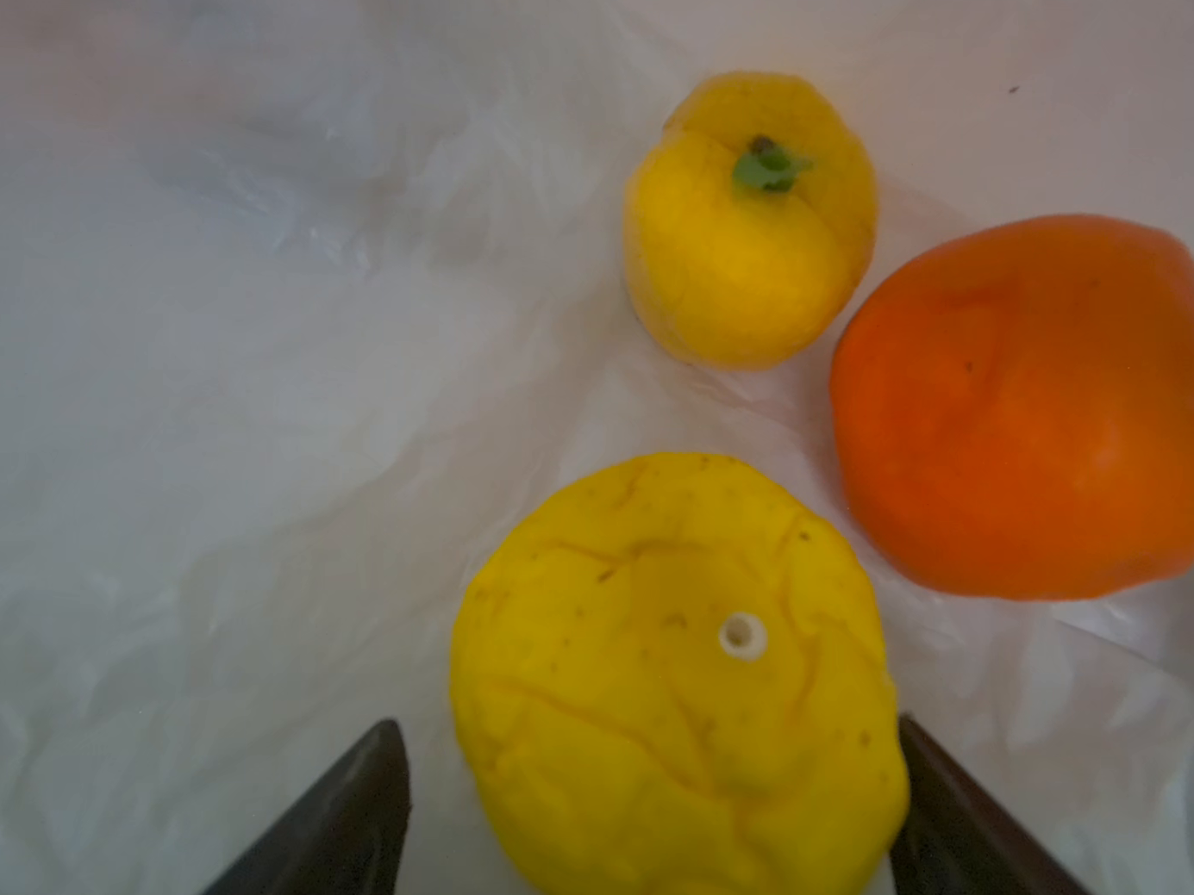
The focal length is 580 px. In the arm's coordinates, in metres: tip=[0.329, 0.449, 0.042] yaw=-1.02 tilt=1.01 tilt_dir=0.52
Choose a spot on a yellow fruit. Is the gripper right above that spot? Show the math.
Yellow fruit: pixel (672, 680)
Spot straight below the gripper: (647, 744)
Gap right in the picture ≈ 0.001 m
Gap up in the picture ≈ 0.005 m
Picture right, in the arm's axes = (cos(yaw), sin(yaw)) = (cos(-1.02), sin(-1.02)) = (0.523, -0.852)
Picture up, in the arm's axes = (-sin(yaw), cos(yaw)) = (0.852, 0.523)
Move = gap right × picture right + gap up × picture up = 0.001 × (0.523, -0.852) + 0.005 × (0.852, 0.523) = (0.005, 0.002) m
New position = tip + move = (0.329, 0.449) + (0.005, 0.002) = (0.334, 0.451) m
Distance to move = √(0.005² + 0.002²) = 0.005 m
Lined up (within 0.02 m)? 0.005 < 0.02, so yes
